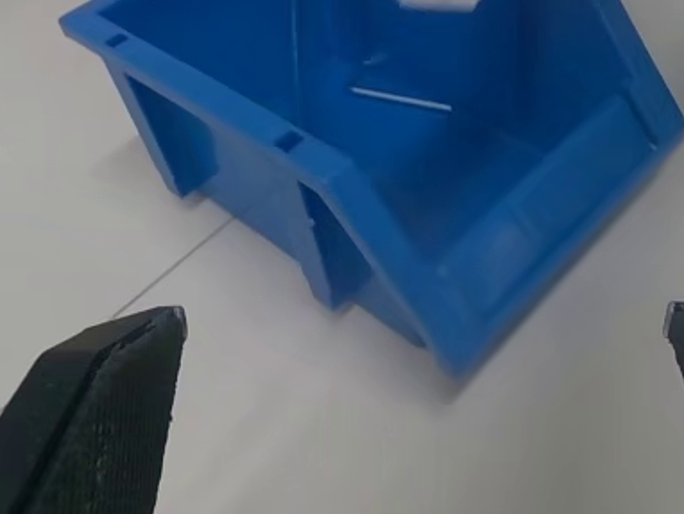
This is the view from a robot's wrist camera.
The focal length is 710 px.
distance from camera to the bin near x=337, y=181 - 0.182 meters
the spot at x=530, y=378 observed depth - 0.219 meters
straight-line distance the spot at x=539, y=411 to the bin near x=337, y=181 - 0.095 meters
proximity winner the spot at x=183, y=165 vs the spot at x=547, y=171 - the spot at x=547, y=171
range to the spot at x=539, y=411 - 0.212 meters
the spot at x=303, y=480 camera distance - 0.211 meters
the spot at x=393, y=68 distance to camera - 0.317 meters
